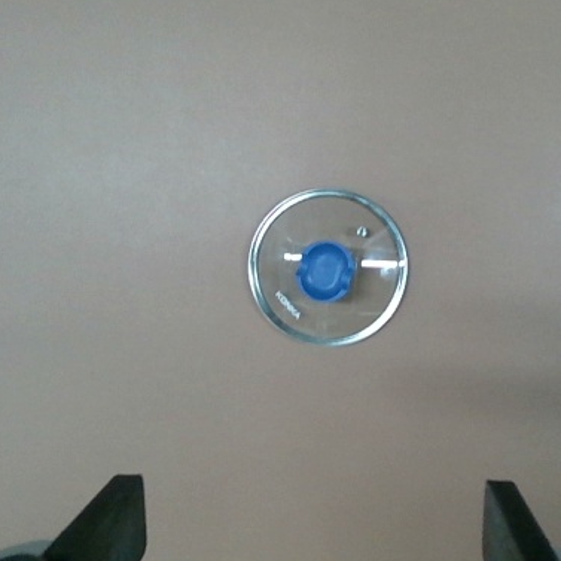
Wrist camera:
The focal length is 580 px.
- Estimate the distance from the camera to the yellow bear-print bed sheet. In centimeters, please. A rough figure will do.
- There isn't a yellow bear-print bed sheet in this view.
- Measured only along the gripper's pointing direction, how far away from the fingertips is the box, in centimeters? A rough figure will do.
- I don't see any box in this image.
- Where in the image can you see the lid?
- [328, 270]
